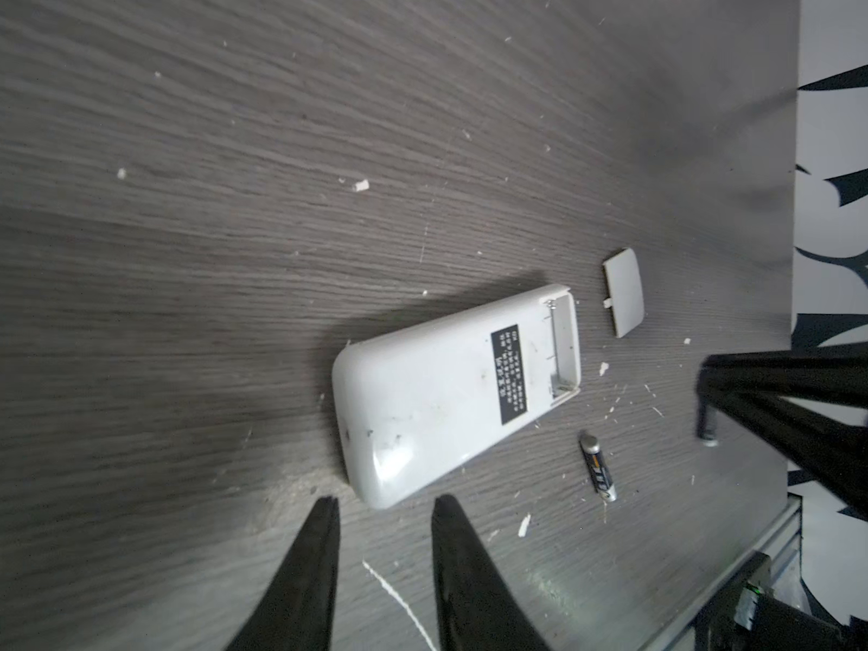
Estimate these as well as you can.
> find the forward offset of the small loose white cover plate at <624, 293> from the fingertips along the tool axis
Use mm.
151mm
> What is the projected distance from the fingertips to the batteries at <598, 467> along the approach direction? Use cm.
9.1cm
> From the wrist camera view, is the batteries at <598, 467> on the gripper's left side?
nope
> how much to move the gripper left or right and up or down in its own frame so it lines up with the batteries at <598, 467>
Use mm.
right: 130mm; down: 87mm
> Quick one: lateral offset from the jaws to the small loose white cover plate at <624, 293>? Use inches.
right: 6.2in
